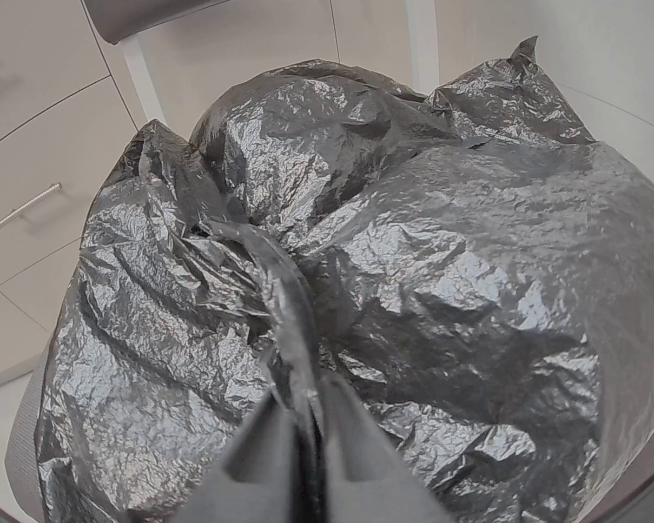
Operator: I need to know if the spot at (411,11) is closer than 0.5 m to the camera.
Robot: Yes
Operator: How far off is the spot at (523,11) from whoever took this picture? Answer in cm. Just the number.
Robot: 38.9
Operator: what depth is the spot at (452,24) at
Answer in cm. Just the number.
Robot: 47.7
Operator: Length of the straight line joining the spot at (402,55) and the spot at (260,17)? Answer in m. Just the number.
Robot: 0.307
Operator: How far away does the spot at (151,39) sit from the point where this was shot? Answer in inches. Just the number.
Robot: 10.7
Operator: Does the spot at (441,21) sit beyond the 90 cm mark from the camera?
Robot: No
